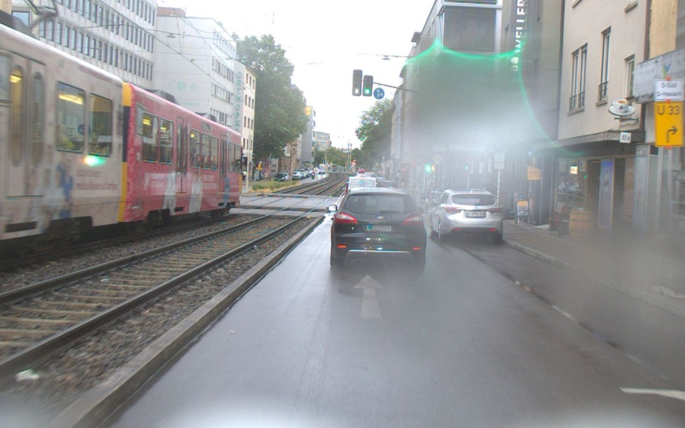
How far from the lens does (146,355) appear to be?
6.88 m

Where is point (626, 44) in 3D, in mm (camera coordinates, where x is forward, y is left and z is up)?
(20757, -7209, 4098)

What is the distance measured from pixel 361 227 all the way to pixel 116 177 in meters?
5.90

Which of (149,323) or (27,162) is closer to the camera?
(149,323)

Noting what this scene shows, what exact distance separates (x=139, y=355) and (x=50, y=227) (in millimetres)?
7807

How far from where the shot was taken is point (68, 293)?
1175 centimetres

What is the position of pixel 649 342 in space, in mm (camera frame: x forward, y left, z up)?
(8818, -3279, -1313)

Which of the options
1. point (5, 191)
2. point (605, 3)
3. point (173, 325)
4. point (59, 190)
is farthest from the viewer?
point (605, 3)

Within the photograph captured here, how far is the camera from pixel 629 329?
9643mm

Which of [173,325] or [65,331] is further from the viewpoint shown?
[65,331]

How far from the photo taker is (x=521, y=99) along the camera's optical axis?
35.4 m

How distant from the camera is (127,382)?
6138 millimetres

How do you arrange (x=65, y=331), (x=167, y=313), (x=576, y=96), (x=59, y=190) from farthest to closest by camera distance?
(x=576, y=96)
(x=59, y=190)
(x=167, y=313)
(x=65, y=331)

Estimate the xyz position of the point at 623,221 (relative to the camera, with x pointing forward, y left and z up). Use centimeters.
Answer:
(2110, -721, -19)

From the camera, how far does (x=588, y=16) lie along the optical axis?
25354 millimetres

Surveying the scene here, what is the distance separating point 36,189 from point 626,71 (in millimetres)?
14432

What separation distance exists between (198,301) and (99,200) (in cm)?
694

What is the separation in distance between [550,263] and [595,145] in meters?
4.55

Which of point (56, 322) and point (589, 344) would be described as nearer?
point (589, 344)

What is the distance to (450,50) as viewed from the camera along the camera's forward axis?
2390 inches

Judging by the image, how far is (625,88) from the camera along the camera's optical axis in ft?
68.2

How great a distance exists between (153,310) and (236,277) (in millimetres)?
2944

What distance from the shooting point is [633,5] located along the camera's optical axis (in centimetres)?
2043
